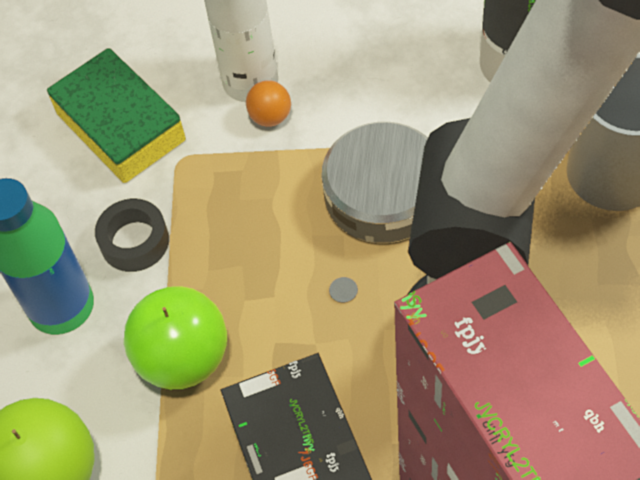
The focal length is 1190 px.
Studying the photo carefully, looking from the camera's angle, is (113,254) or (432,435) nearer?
(432,435)

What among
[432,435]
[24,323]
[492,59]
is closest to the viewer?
[432,435]

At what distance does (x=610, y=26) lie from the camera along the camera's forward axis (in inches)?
18.56

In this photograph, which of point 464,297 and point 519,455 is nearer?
point 519,455

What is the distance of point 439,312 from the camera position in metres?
0.480

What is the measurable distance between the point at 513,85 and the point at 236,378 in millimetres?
335

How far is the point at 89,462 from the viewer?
2.385 feet

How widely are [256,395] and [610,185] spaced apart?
0.951 ft

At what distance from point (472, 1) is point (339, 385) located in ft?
1.128

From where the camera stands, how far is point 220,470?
756 mm

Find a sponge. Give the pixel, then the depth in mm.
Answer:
(117, 114), 870 mm

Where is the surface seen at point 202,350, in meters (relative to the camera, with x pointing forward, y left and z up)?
(0.747, 0.074, -0.069)

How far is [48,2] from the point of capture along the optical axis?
3.189 ft

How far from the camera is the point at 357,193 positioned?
32.05 inches

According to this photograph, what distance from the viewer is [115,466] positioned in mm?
764

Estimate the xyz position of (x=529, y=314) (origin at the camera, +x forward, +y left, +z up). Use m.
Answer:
(0.477, -0.084, -0.030)

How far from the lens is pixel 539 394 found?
459 millimetres

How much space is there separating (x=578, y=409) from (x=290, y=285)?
15.22 inches
